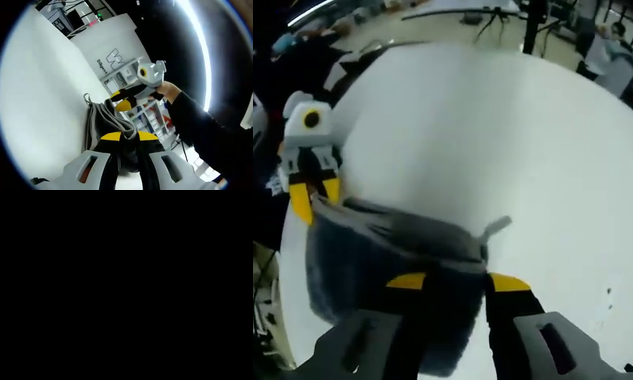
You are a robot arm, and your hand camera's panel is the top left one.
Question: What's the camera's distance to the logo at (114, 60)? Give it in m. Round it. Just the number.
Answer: 2.7

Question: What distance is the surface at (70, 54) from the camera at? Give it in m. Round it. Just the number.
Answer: 0.3

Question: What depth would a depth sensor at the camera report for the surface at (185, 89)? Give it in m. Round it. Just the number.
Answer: 2.9

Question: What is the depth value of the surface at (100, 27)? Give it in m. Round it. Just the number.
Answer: 2.2

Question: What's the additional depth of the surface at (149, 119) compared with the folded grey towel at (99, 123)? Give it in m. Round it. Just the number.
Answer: 3.0

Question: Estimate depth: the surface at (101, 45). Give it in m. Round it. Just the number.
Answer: 2.4

